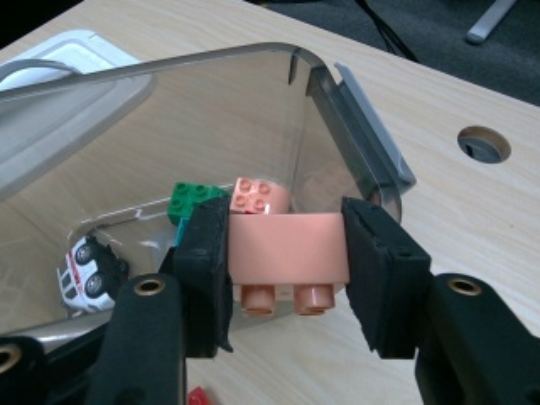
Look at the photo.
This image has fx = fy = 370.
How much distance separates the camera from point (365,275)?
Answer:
85 mm
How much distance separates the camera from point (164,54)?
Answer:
439 mm
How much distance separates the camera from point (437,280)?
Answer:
72 mm
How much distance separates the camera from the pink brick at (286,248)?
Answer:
101 mm
